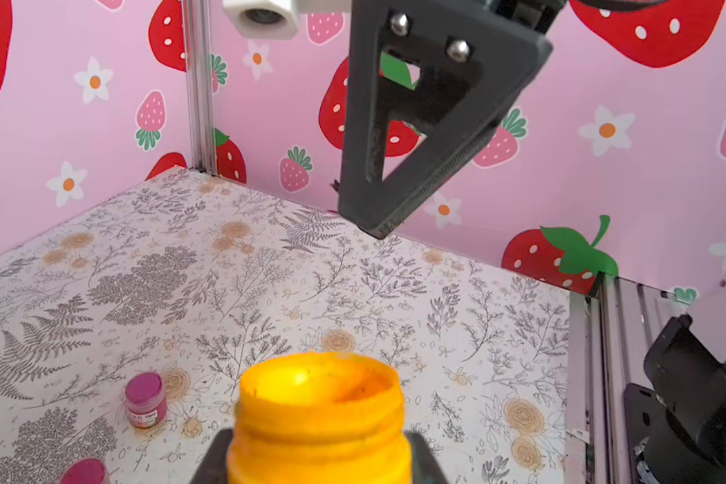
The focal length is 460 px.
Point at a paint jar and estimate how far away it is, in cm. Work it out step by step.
Position in the image: (319, 464)
Edges: (227, 468), (410, 470)
Size in pixels = √((410 − 227)² + (470 − 468)²) = 183 px
Real size ≈ 2.8 cm
Depth = focal length × real size ÷ size in pixels = 460 × 2.8 ÷ 183 = 7.0 cm
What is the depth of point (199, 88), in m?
0.841
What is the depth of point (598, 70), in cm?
56.3
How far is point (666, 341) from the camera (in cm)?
38.0
